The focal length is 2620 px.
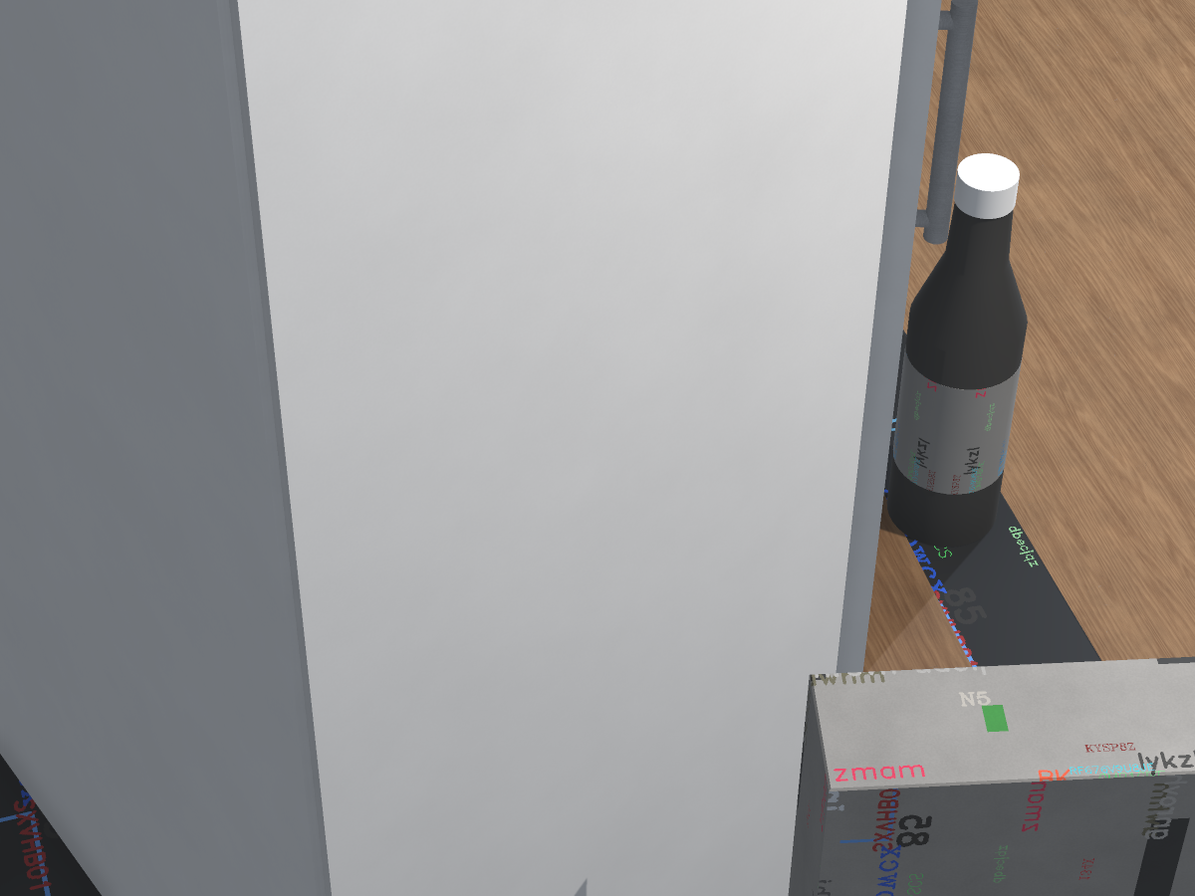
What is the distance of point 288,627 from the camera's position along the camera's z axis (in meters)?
0.84

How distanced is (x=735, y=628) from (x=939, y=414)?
38.6cm

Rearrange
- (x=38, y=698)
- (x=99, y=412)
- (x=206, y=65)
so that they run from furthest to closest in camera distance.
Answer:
(x=38, y=698), (x=99, y=412), (x=206, y=65)

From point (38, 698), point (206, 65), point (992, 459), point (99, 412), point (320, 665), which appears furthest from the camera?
point (992, 459)

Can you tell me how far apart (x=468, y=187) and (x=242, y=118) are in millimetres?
85

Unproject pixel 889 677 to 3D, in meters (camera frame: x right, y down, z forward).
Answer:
(0.108, 0.085, 0.968)

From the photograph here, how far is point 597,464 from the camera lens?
87.8cm

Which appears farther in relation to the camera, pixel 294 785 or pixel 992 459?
pixel 992 459

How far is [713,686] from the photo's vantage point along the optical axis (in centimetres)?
100.6

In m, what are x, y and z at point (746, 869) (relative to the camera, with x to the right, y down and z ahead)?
(0.063, 0.179, 1.109)

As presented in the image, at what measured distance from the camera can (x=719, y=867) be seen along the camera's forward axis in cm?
109.4

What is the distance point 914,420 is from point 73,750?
0.47 m

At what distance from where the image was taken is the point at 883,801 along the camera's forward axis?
0.94 m

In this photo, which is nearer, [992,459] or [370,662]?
[370,662]

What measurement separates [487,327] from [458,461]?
52 millimetres

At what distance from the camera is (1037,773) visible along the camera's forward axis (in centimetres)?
93.6

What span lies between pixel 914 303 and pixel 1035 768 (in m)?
0.44

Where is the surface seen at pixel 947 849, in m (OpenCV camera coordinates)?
(0.128, 0.147, 0.958)

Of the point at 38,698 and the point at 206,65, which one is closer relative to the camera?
the point at 206,65

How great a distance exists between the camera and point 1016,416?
7.795ft

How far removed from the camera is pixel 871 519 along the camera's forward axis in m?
1.00

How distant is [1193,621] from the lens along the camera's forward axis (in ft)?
7.21

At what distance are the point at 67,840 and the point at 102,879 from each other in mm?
39
